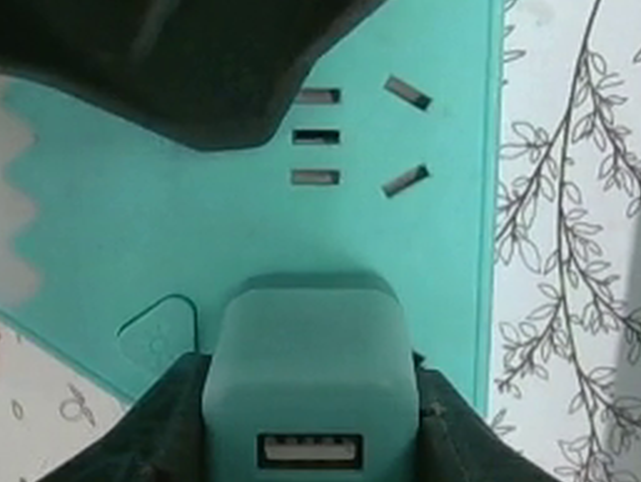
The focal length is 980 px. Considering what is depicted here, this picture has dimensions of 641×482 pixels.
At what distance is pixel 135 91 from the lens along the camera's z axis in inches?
4.91

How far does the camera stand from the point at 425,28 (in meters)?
0.141

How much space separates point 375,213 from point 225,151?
0.025m

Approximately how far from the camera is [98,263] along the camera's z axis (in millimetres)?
158

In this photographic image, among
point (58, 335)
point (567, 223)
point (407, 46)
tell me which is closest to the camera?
point (407, 46)

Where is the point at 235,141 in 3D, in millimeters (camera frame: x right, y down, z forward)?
(-12, -14, 142)

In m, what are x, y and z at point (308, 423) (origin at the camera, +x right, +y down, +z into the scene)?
(-0.002, 0.022, 0.116)

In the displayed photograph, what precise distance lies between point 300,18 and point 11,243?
6.8cm

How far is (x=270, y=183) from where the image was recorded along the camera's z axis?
149 mm

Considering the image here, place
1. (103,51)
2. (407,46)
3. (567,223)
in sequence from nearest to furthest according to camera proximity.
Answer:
1. (103,51)
2. (407,46)
3. (567,223)

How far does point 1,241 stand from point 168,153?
0.033 m

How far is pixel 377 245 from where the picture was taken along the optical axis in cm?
14.9

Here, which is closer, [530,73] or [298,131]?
[298,131]

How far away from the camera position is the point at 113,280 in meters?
0.158

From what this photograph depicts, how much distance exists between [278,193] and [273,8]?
1.48 inches

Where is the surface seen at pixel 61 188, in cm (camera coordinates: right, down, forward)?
(-4.1, -0.8, 15.5)

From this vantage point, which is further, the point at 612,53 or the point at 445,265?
the point at 612,53

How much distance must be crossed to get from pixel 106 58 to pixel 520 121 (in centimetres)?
8.9

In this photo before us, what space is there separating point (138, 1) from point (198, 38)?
1.1cm

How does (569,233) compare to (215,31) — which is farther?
(569,233)

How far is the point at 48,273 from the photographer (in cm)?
15.9

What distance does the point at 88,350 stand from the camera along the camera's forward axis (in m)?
0.162

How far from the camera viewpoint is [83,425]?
21.5 cm
